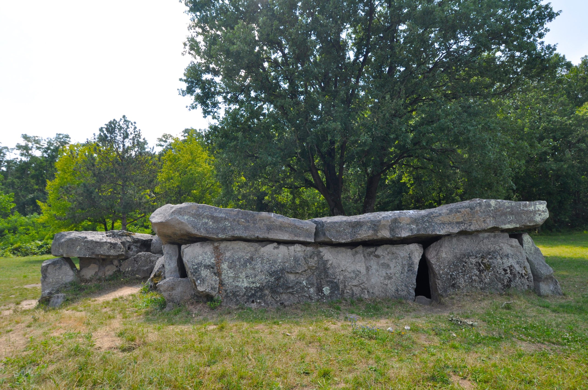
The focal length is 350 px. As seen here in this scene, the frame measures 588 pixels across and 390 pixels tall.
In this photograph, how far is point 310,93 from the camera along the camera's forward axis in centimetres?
1357

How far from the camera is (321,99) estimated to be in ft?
43.9

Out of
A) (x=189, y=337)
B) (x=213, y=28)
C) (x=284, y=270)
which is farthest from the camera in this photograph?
(x=213, y=28)

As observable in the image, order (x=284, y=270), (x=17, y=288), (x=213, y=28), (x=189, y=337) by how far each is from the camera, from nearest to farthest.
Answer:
(x=189, y=337) < (x=284, y=270) < (x=17, y=288) < (x=213, y=28)

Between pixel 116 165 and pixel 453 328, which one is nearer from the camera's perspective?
pixel 453 328

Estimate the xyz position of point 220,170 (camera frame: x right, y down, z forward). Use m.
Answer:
(-3.26, -1.08, 15.42)

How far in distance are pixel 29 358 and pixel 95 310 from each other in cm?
349

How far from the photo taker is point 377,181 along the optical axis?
1627 centimetres

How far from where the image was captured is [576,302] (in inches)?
326

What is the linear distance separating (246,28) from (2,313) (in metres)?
11.7

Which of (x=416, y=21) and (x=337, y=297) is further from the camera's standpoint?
(x=416, y=21)

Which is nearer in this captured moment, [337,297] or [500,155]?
[337,297]

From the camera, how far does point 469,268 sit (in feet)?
29.9

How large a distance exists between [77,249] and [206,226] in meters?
5.33

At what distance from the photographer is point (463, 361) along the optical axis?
501cm

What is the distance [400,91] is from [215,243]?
9.35 m

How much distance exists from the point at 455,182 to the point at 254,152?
9401 millimetres

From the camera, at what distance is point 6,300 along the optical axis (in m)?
10.9

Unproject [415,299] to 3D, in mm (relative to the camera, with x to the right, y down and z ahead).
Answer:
(3212, 2761, 9273)

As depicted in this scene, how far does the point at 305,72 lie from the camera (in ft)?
44.6

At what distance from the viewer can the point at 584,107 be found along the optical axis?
85.7ft

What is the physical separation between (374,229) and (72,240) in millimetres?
9155

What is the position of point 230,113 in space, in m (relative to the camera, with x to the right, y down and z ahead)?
(-2.57, -3.33, 14.27)
